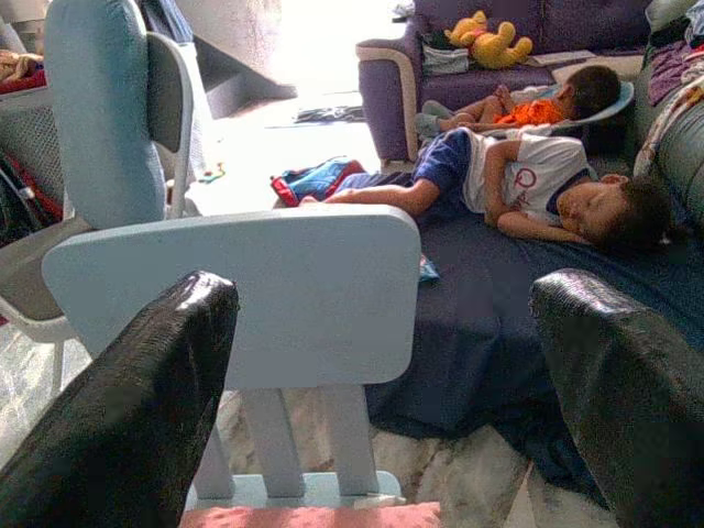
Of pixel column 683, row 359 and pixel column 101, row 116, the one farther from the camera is pixel column 101, row 116.
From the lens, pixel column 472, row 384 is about 81.9 cm away.
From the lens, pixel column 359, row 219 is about 37.3 cm away.
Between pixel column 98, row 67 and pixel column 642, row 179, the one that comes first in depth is pixel column 98, row 67.
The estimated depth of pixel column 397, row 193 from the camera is 103.9 cm.
